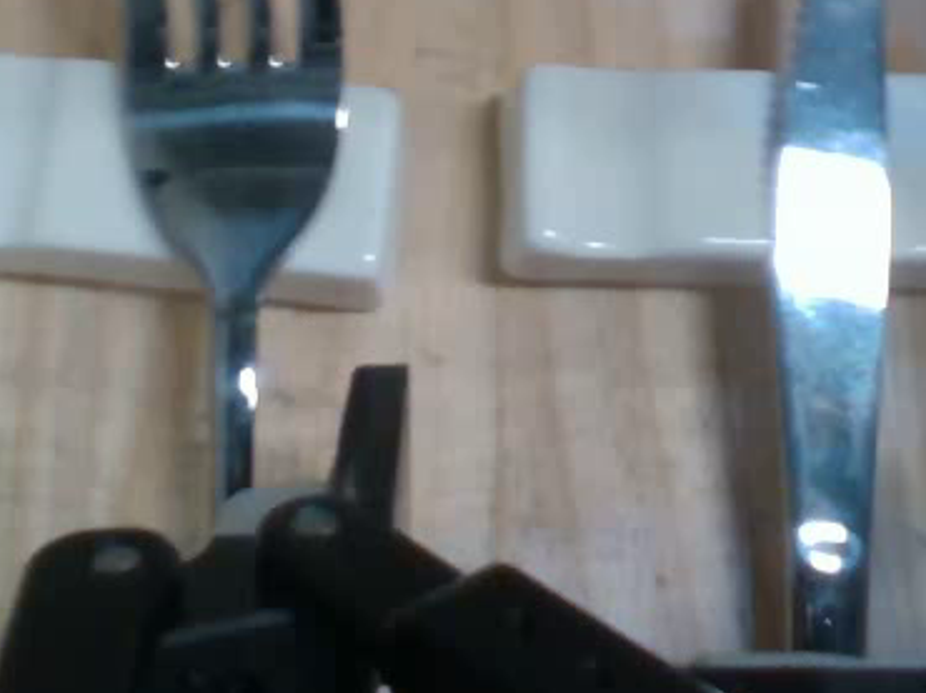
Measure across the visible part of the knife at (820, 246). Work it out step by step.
True size ≈ 1.7 cm
Edge pixels: (774, 246), (892, 246)
Size in the image = 892 - 774 = 118 px
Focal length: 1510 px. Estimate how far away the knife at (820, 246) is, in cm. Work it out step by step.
Depth = focal length * true size / size in the image = 1510 * 1.7 / 118 = 21.8 cm
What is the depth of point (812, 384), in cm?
22.7
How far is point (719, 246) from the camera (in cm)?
22.9
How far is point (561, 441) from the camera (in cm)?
23.4
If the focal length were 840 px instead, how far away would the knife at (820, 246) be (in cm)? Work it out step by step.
Depth = focal length * true size / size in the image = 840 * 1.7 / 118 = 12.1 cm
